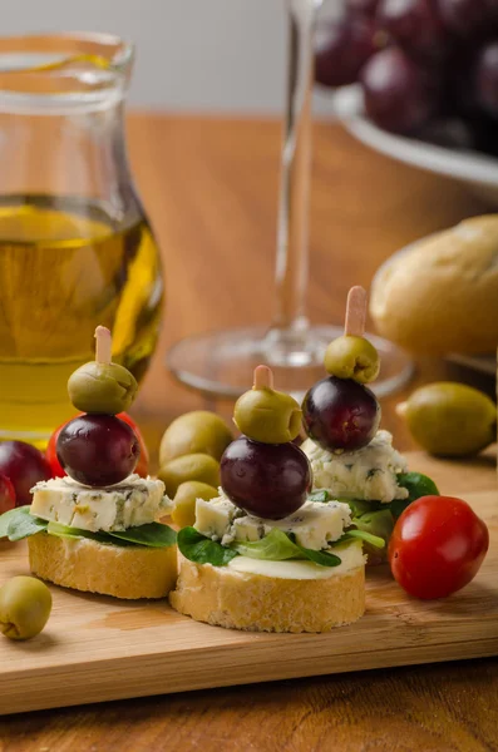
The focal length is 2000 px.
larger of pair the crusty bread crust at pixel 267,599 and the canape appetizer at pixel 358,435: canape appetizer
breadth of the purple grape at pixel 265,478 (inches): 0.9
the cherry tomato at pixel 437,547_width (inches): 1.0
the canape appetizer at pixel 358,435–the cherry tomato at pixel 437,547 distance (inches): 1.6
